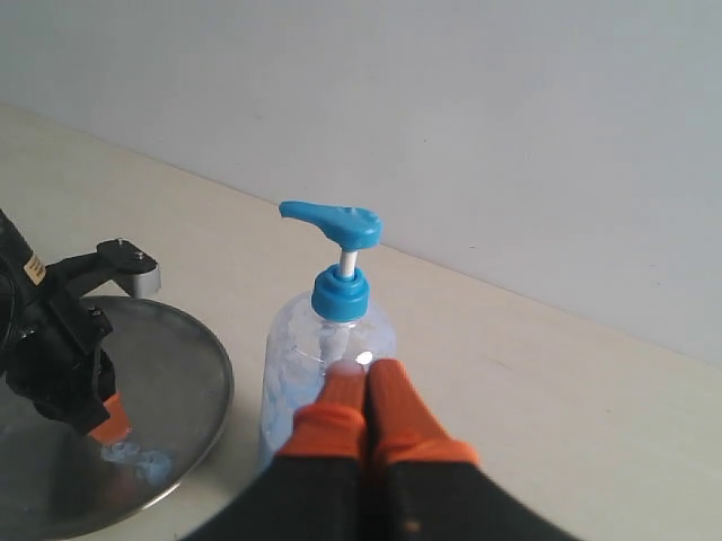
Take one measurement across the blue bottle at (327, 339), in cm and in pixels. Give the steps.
Physical size: about 8.4 cm
Edge pixels: (269, 333), (395, 346)
Size in the image = sqrt((395 - 269)^2 + (346 - 333)^2) = 127 px
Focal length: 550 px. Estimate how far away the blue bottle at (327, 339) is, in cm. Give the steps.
Depth = focal length * physical size / size in the image = 550 * 8.4 / 127 = 36.4 cm
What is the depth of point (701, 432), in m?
0.58
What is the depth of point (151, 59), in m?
0.79
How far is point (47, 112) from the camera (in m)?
0.94
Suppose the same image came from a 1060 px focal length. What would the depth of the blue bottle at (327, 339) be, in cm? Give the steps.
Depth = focal length * physical size / size in the image = 1060 * 8.4 / 127 = 70.1 cm
